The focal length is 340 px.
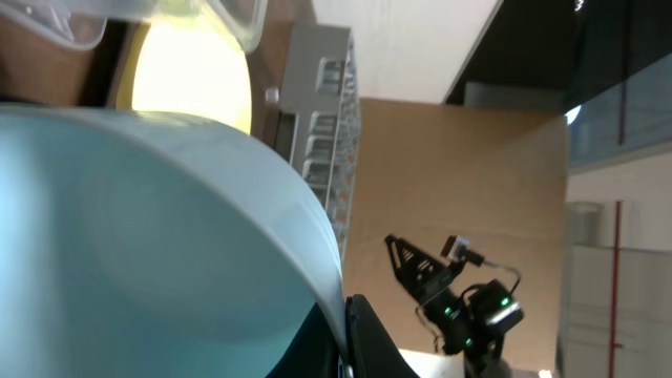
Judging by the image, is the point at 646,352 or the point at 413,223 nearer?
the point at 413,223

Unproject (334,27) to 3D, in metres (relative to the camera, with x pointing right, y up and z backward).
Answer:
(-0.007, 0.269, -0.564)

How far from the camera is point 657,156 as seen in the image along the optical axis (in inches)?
65.05

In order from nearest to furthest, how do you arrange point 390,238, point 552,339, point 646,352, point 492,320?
point 492,320, point 390,238, point 552,339, point 646,352

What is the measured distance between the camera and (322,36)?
56.2 cm

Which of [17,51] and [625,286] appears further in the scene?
[625,286]

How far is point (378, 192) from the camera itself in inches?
44.33

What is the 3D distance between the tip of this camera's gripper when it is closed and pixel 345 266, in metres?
1.044

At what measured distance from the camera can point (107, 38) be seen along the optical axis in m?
0.205

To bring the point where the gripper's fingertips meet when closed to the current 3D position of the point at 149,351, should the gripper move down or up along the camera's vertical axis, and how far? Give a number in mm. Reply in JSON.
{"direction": "down", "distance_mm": 32}

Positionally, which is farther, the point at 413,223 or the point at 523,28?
the point at 413,223

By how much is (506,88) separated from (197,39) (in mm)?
1101

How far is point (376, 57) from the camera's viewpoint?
0.884 metres

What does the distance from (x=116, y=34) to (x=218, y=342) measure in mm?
194

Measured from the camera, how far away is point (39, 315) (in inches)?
4.38

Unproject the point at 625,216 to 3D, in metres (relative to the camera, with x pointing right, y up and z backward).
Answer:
(2.060, -0.195, -2.425)

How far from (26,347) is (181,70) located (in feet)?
0.729

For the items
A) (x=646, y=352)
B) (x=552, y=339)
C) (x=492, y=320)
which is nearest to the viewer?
(x=492, y=320)

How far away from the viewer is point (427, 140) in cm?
112.4

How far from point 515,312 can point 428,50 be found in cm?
61.7

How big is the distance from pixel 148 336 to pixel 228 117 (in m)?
0.262

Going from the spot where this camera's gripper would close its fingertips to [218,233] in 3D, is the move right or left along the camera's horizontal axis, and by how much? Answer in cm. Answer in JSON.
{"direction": "left", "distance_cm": 4.8}

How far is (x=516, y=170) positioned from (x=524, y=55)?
348mm

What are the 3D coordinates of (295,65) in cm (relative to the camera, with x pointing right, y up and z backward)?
(-7.0, 20.3, -55.6)

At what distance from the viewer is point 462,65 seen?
35.15 inches

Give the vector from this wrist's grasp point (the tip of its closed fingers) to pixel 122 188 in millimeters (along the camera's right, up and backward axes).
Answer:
(-76, 34, -24)

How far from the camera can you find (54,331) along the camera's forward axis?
11.5cm
